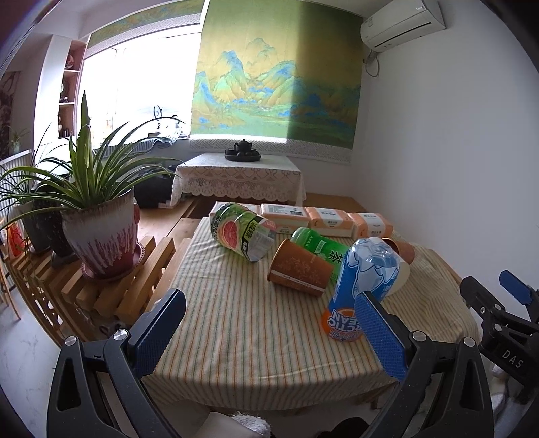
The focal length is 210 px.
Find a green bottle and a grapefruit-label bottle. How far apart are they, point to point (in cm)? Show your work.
Green bottle: pixel (320, 249), depth ≈ 33.4 cm
Grapefruit-label bottle: pixel (241, 236), depth ≈ 34.1 cm
Offset in the image plane ≈ 13.3 cm
Depth offset = 34.1 - 33.4 = 0.7 cm
Straight-line distance = √(offset in the image plane² + depth offset²) = √(13.3² + 0.7²) = 13.3 cm
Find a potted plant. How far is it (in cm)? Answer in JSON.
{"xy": [101, 243], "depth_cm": 24.4}
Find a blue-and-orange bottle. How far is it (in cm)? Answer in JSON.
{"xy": [360, 286], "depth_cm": 19.4}
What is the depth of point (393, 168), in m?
1.27
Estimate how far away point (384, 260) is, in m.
0.19
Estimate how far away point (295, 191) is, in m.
1.15
